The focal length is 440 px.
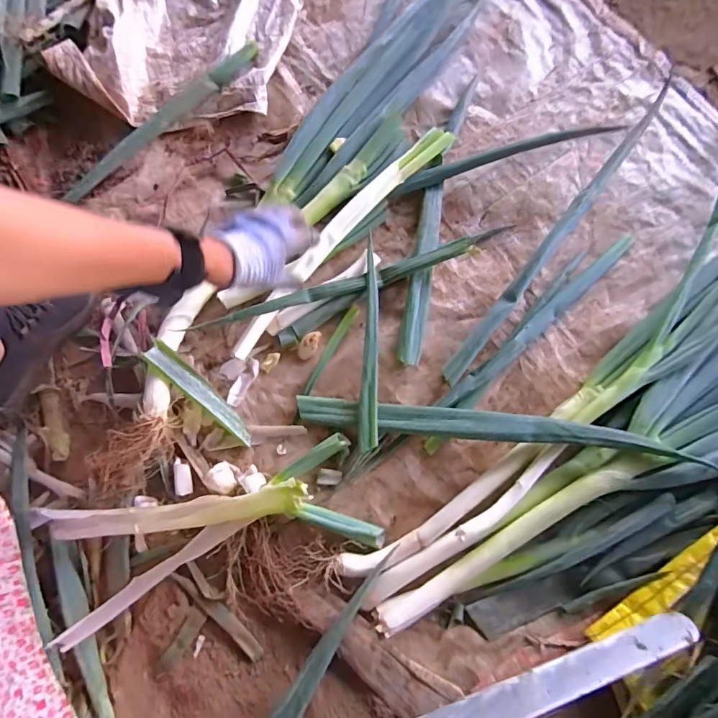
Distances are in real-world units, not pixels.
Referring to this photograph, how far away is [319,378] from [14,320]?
1.191 ft

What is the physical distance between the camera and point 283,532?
1.727 ft

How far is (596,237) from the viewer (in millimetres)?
645

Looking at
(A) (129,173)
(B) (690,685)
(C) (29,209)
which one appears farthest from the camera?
(A) (129,173)

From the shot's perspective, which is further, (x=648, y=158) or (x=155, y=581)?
(x=648, y=158)

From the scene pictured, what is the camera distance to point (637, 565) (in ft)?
1.678

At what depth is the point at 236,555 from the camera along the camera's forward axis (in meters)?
0.508

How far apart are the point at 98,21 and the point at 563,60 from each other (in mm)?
738

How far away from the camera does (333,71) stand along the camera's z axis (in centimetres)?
71.5

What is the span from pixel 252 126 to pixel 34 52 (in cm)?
36.0

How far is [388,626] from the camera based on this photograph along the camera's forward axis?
18.39 inches

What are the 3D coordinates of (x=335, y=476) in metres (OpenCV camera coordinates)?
(-0.029, 0.143, 0.534)

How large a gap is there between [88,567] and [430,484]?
0.420m

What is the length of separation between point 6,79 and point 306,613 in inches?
33.96

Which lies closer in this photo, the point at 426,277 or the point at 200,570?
the point at 200,570

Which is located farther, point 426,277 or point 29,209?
point 426,277

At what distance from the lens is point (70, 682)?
1.599ft

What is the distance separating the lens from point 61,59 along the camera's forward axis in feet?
2.104

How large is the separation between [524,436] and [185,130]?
65.9 cm

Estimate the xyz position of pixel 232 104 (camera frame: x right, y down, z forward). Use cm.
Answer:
(-19.2, -38.6, 66.4)

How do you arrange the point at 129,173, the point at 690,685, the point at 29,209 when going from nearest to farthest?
the point at 29,209, the point at 690,685, the point at 129,173

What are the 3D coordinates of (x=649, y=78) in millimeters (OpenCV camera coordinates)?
(469, -452, 707)

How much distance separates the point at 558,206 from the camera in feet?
2.146
